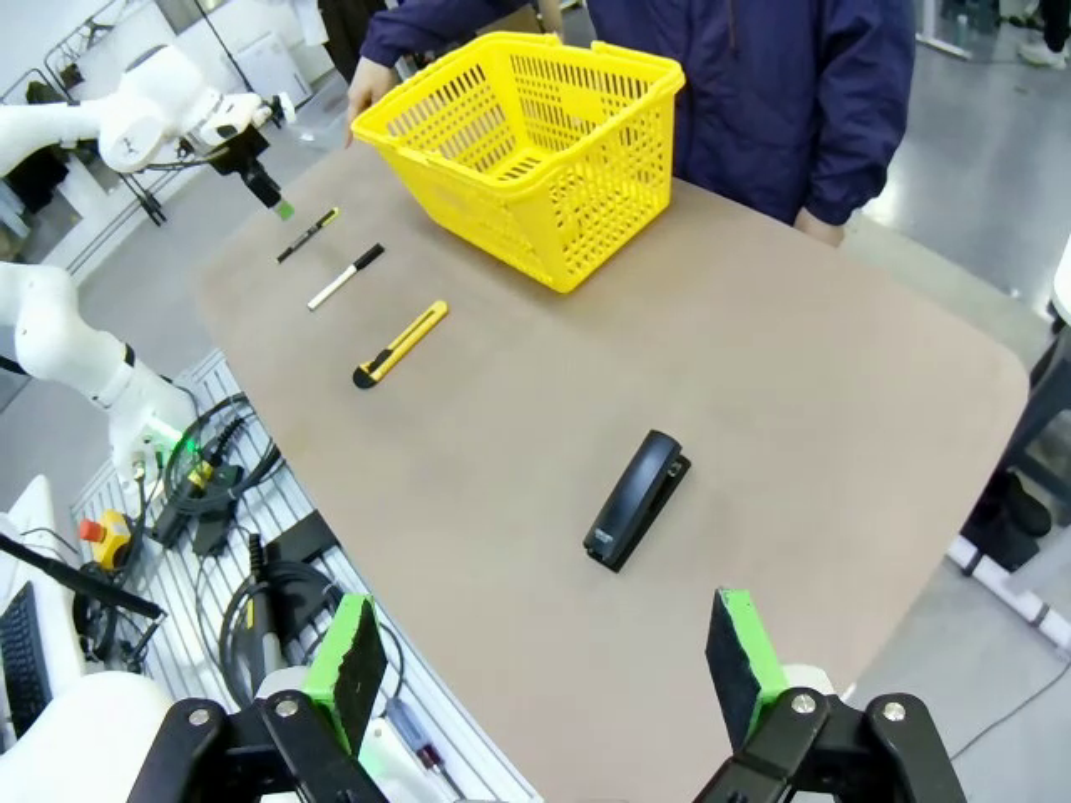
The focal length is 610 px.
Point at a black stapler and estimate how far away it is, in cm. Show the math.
Location: (656, 469)
Opposite edges: (597, 561), (675, 440)
Apparent span = √((675 - 597)² + (561 - 440)²) = 144 px
Real span ≈ 11.7 cm
Depth = focal length × real span / apparent span = 610 × 11.7 / 144 = 49.6 cm
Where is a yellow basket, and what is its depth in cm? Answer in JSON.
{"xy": [529, 141], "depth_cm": 83.5}
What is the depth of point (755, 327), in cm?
58.5
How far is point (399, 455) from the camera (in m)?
0.630
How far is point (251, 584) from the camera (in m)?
0.731
